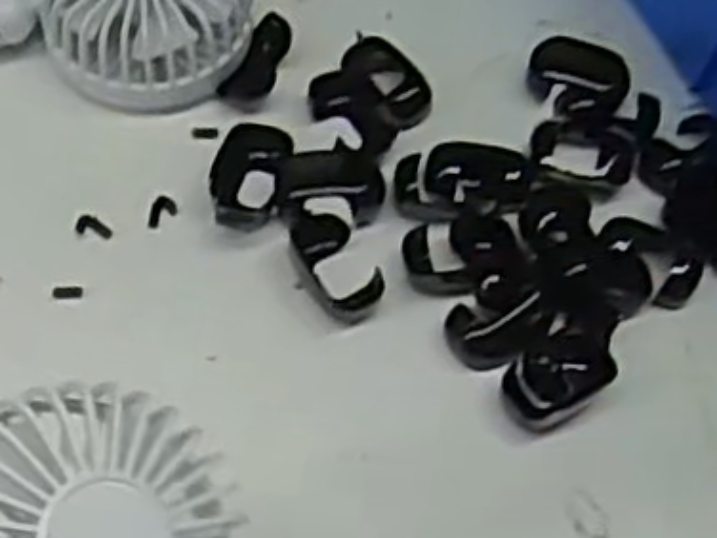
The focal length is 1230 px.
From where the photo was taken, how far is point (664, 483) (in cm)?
45.2

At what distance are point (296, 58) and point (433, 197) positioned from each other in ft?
0.283

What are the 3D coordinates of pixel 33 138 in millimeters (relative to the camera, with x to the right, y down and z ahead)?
(-133, -53, 496)

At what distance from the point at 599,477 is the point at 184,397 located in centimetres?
15.4

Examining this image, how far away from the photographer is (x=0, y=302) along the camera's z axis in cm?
45.6

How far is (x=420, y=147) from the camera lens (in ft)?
1.657

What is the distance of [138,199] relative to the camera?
486 millimetres

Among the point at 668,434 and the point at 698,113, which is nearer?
the point at 668,434

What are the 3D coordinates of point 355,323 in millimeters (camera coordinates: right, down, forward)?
(-1, 21, 471)

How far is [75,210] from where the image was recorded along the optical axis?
1.577 feet

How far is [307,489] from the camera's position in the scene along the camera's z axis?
43.8 centimetres

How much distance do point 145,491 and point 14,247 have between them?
0.197 m

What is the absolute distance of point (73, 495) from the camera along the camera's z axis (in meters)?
0.291

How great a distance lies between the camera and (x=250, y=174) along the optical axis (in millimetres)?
497

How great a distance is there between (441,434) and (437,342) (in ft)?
0.119

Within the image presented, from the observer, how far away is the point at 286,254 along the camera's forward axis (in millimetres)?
480

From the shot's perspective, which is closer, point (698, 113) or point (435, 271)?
point (435, 271)

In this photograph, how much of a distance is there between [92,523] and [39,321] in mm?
177

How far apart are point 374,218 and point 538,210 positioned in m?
0.065

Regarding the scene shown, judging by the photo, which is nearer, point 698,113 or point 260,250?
point 260,250

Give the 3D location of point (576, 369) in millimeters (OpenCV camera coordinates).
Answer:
(81, 37, 461)
